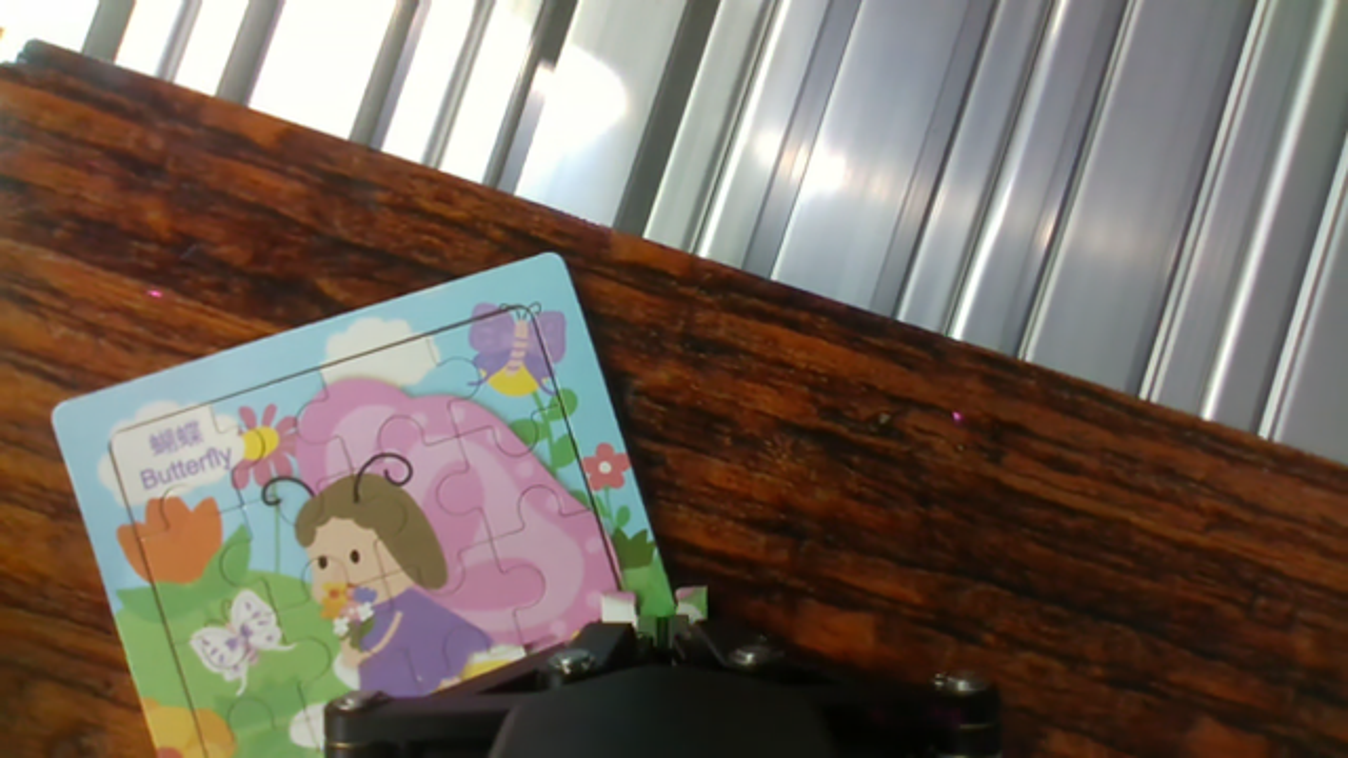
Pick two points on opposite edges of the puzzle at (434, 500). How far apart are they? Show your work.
Physical size ≈ 14.5 cm
Edges: (110, 603), (620, 441)
Apparent size = √((620 − 110)² + (603 − 441)²) = 535 px
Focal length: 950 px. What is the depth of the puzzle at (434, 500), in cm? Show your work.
Distance from the camera = focal length × physical size / apparent size = 950 × 14.5 / 535 = 25.7 cm
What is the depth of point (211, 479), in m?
0.261
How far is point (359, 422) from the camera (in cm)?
26.4
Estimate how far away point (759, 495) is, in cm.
27.3
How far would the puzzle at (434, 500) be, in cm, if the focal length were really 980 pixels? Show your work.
Distance from the camera = focal length × physical size / apparent size = 980 × 14.5 / 535 = 26.6 cm
